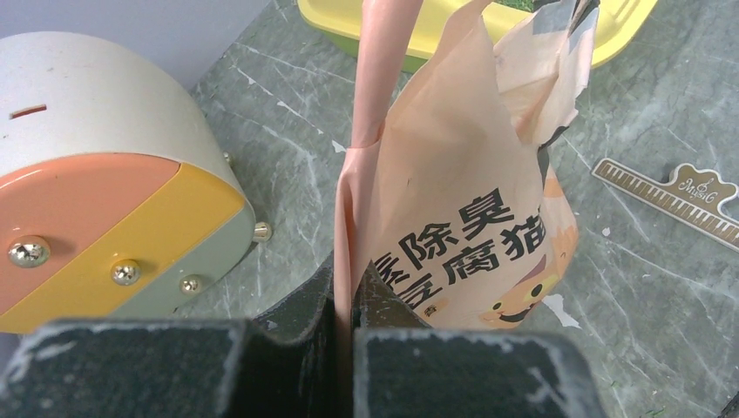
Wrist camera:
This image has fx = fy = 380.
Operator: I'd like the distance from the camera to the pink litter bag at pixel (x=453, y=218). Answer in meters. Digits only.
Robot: 0.16
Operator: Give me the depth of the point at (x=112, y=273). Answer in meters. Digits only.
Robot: 0.32
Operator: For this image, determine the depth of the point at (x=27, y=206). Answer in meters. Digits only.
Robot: 0.25
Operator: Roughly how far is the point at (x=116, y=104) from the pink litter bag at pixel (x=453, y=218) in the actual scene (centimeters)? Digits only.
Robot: 28
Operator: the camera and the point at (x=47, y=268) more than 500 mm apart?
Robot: No
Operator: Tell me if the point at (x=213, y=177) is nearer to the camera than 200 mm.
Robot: No
